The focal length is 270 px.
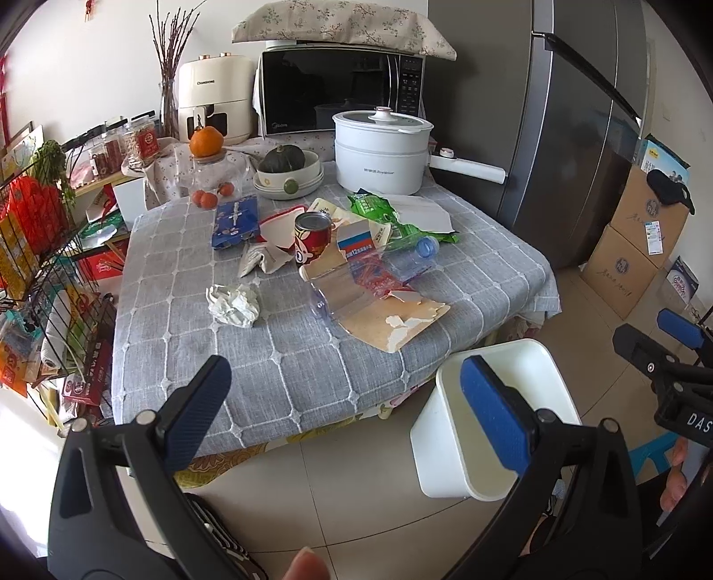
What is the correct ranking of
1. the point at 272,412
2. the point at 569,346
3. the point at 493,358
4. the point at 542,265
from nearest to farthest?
the point at 272,412
the point at 493,358
the point at 542,265
the point at 569,346

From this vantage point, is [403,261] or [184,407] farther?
[403,261]

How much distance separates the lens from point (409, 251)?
1.503 feet

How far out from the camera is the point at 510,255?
460 millimetres

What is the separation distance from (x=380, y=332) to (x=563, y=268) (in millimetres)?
1130

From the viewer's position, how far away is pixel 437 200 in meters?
0.61

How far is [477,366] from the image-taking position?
9.4cm

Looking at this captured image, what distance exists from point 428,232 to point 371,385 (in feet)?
0.93

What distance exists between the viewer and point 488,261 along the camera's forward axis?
1.457 feet

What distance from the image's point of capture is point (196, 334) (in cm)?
30.5

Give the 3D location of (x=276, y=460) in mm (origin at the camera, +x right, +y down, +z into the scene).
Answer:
(-141, 362, 459)

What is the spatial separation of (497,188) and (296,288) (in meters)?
0.63

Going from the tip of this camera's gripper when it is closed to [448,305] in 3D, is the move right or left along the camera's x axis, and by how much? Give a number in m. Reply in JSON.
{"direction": "right", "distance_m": 0.133}

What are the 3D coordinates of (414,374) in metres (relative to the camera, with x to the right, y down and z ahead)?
(0.085, 0.114, 0.319)

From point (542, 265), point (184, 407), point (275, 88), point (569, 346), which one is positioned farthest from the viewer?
point (569, 346)

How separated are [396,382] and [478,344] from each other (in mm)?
196

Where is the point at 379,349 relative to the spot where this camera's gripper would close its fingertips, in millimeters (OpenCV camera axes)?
(39, 44, 182)

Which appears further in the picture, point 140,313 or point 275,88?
point 275,88

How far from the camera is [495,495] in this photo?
0.709 ft

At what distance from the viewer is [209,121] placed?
593 mm

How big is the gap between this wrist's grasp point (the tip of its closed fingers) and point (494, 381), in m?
0.07

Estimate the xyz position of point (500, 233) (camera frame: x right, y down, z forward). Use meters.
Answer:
(0.331, -0.105, 0.514)

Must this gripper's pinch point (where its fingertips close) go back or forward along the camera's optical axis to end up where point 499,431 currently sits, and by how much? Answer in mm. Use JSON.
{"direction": "back", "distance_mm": 61}

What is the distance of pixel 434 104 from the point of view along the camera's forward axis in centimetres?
82.5

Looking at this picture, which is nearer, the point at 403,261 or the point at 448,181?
the point at 403,261

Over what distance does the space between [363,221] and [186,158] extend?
0.57m

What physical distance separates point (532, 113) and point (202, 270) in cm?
79.1
